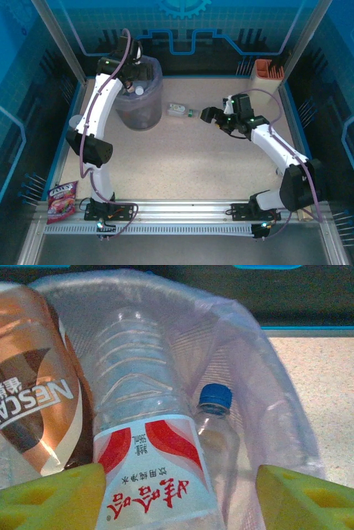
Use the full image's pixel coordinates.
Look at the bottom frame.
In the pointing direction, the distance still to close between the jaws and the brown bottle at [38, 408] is 2.9 centimetres.
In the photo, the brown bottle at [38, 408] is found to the left of the gripper.
